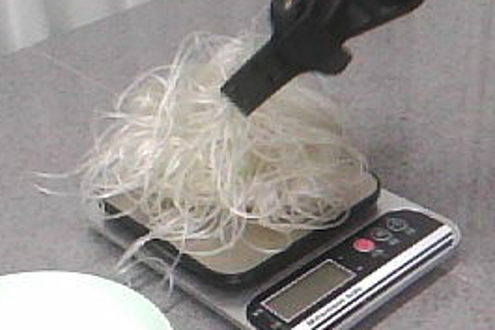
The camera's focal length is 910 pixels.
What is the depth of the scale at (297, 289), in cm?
53.3
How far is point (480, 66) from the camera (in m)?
0.753
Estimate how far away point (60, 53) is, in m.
0.854
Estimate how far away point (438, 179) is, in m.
0.620
